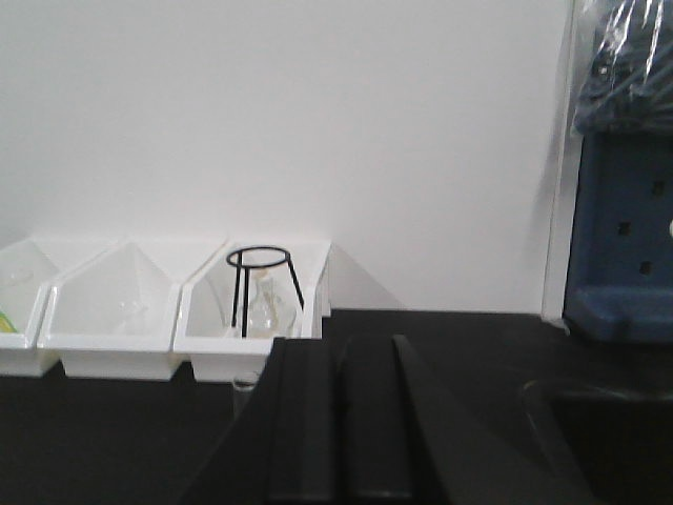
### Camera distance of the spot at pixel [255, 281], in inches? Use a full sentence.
Relative to the camera, the spot at pixel [255, 281] sits at a depth of 25.5in.

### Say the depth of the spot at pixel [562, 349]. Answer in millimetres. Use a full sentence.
In camera coordinates, the spot at pixel [562, 349] has a depth of 672mm.

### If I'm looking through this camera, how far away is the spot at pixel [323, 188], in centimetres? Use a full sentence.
From where the picture was taken, the spot at pixel [323, 188] is about 74.8cm away.

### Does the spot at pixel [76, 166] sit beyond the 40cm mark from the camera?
yes

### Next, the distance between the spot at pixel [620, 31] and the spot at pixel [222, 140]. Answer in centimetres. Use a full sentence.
A string stretched from the spot at pixel [620, 31] to the spot at pixel [222, 140] would measure 51.4cm.

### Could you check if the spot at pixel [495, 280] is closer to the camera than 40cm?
no

